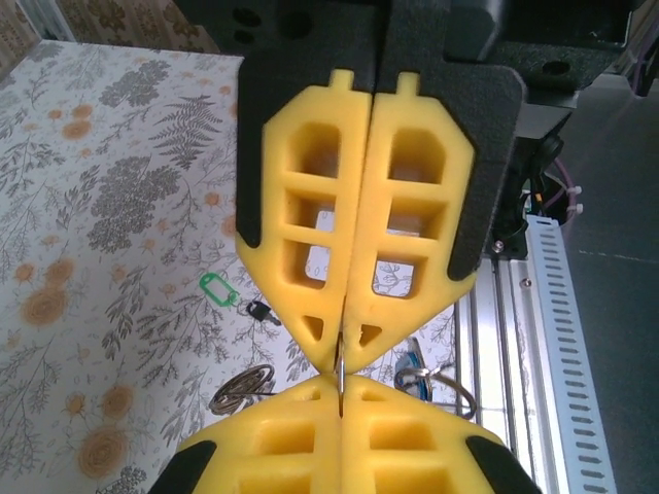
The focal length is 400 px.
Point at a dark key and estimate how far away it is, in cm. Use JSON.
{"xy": [259, 311], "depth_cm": 42.1}
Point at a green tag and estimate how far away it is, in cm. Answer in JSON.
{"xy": [218, 288], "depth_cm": 43.6}
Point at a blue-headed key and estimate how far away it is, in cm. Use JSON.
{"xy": [414, 360], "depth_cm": 39.4}
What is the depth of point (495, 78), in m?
0.070
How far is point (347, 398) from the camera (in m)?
0.077
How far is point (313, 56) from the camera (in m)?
0.075
